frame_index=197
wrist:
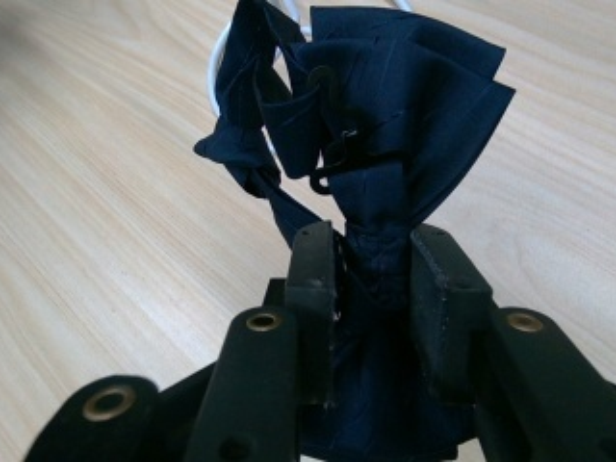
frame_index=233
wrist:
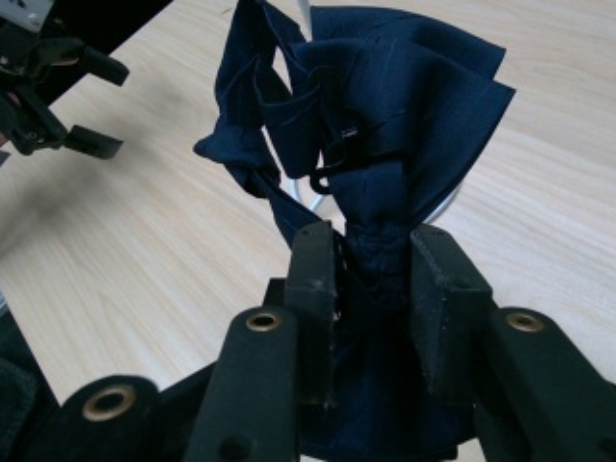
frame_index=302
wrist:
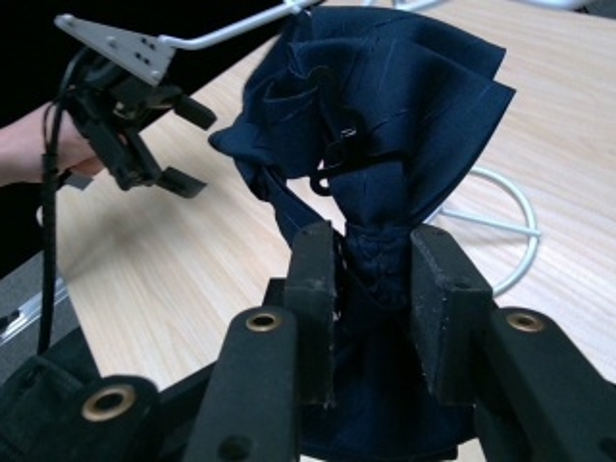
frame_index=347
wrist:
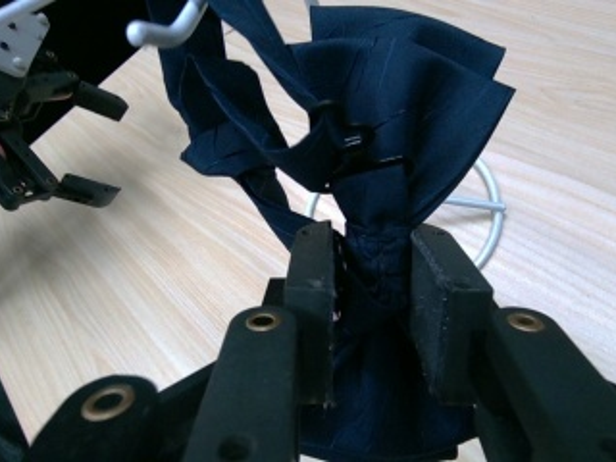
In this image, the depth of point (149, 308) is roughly 12.8 in.
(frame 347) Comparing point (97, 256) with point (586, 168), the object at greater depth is point (97, 256).
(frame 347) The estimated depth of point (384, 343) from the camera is 3.6 in.
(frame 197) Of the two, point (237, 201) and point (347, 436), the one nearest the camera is point (347, 436).
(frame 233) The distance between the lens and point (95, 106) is 19.8 in.
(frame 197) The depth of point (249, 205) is 9.4 in.
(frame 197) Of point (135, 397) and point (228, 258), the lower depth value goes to point (135, 397).
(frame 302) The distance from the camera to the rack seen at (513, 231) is 12.1 in.
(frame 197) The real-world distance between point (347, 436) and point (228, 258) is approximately 6.3 in.
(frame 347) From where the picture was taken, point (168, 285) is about 13.0 in away.
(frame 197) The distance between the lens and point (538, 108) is 8.4 in.
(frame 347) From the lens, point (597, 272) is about 8.9 in away.
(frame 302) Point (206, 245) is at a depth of 16.1 in.
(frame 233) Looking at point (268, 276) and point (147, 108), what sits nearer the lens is point (268, 276).
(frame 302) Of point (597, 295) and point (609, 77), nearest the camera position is point (597, 295).
